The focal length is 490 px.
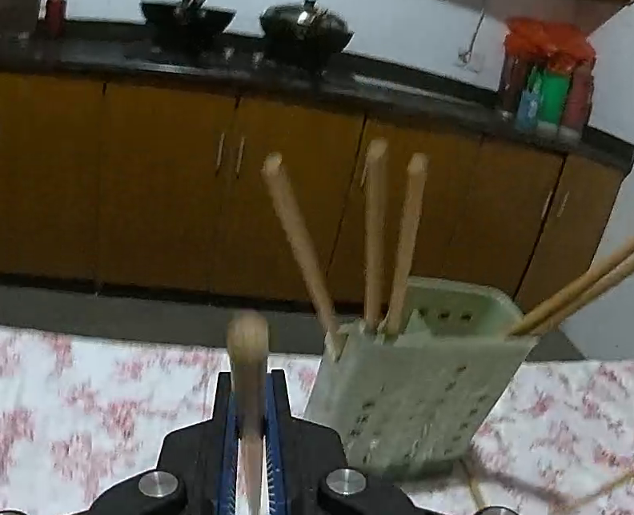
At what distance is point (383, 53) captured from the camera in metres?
1.915

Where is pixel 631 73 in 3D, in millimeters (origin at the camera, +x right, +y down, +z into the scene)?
(1378, -778, 1706)

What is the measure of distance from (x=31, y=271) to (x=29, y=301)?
4.02 inches

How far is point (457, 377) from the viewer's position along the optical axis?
30.6 cm

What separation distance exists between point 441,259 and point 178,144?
97.8 centimetres

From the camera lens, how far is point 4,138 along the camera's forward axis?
47.64 inches

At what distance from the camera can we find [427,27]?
190.3 cm

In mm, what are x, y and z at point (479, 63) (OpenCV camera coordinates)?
(750, -860, 2017)

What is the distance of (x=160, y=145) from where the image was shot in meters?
1.343

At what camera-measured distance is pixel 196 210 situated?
146.1 cm

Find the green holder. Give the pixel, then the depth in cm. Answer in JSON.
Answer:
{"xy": [406, 384], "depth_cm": 29.6}

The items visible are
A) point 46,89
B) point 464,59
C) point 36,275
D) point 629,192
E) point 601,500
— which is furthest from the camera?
point 464,59

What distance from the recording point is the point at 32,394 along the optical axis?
0.333 m

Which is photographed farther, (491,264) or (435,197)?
(491,264)

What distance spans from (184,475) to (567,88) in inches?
89.22

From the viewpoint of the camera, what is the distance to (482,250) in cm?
175.4

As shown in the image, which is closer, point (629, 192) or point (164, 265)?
point (164, 265)

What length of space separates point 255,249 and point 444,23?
4.212ft
